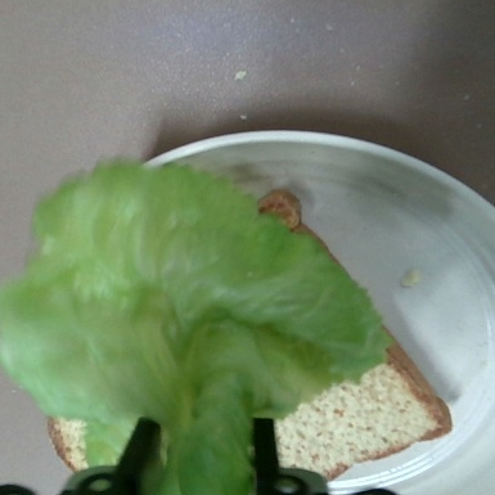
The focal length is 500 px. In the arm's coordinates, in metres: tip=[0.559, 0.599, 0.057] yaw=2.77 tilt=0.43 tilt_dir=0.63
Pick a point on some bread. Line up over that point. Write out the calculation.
Bread: at (367, 413)
Where the gripper would land: (208, 447)
Error right in the image ≈ 0.052 m
Error up in the image ≈ -0.010 m (as if seen from straight overhead; perspective puts the point's pixel above the landing spot)
Image right, in the arm's axes = (cos(yaw), sin(yaw)) = (cos(2.77), sin(2.77)) = (-0.932, 0.363)
Image up, in the arm's axes = (-sin(yaw), cos(yaw)) = (-0.363, -0.932)
Move = error right × image right + error up × image up = 0.052 × (-0.932, 0.363) + (-0.010) × (-0.363, -0.932) = (-0.045, 0.028) m
New position = tip + move = (0.559, 0.599) + (-0.045, 0.028) = (0.514, 0.627) m
Distance to move = √((-0.045)² + 0.028²) = 0.053 m
Already lined up (within 0.02 m)? 0.053 ≥ 0.02, so no
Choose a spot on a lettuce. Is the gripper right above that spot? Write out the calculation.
Lettuce: at (174, 304)
Where the gripper would land: (208, 447)
Error right in the image ≈ -0.006 m
Error up in the image ≈ 0.057 m
Image right, in the arm's axes = (cos(yaw), sin(yaw)) = (cos(2.77), sin(2.77)) = (-0.932, 0.363)
Image up, in the arm's axes = (-sin(yaw), cos(yaw)) = (-0.363, -0.932)
Move = error right × image right + error up × image up = -0.006 × (-0.932, 0.363) + 0.057 × (-0.363, -0.932) = (-0.015, -0.055) m
New position = tip + move = (0.559, 0.599) + (-0.015, -0.055) = (0.544, 0.544) m
Distance to move = √((-0.015)² + (-0.055)²) = 0.057 m
Lined up (within 0.02 m)? 0.057 ≥ 0.02, so no
